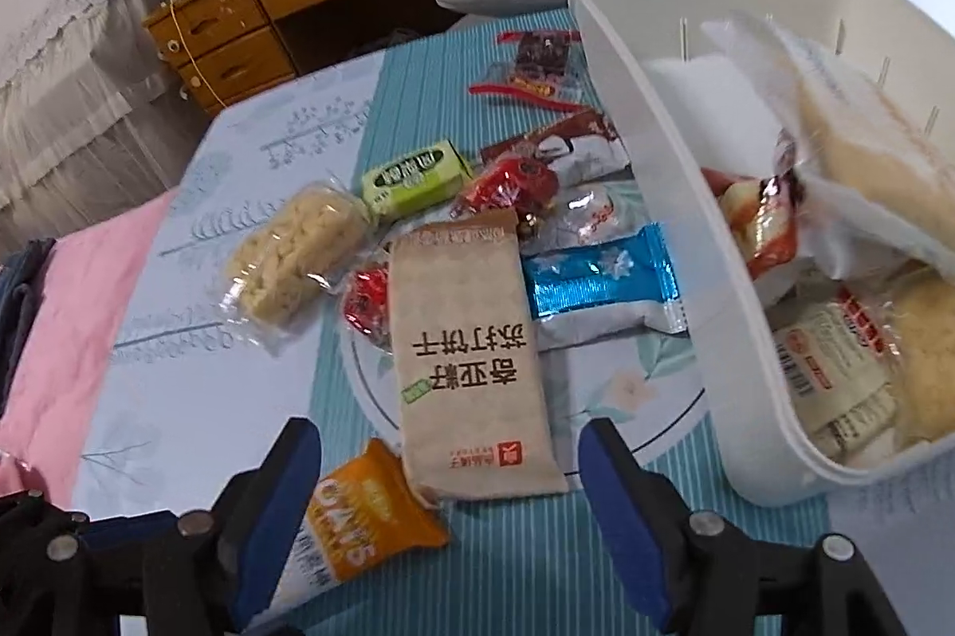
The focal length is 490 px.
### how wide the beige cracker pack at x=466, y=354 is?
about 58 millimetres

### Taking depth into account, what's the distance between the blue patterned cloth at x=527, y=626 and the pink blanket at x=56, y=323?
about 834 millimetres

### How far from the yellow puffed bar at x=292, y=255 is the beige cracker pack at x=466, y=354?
about 124 millimetres

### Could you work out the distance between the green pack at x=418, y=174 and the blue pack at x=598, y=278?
about 131 millimetres

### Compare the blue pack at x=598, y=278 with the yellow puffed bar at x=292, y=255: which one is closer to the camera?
the blue pack

